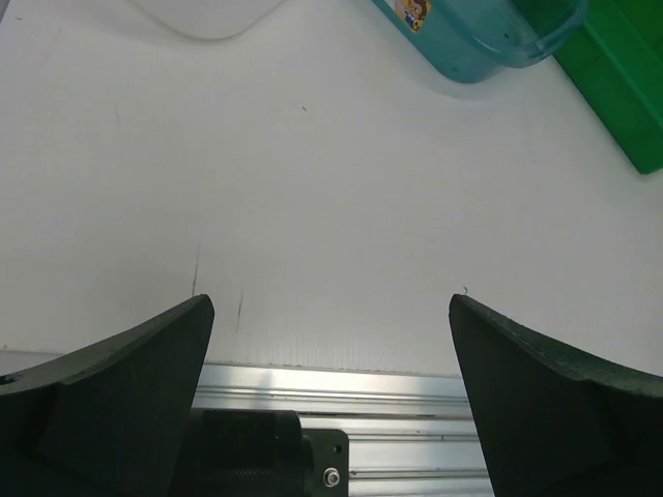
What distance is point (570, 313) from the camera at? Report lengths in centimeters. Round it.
Looks like 44 centimeters.
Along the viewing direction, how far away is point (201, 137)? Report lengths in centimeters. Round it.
Depth: 40 centimeters.
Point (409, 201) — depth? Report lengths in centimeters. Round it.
44 centimeters, roughly.
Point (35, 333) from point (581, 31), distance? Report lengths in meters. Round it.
I get 0.72 meters.
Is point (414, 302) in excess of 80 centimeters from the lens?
no
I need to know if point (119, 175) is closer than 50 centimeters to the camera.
yes
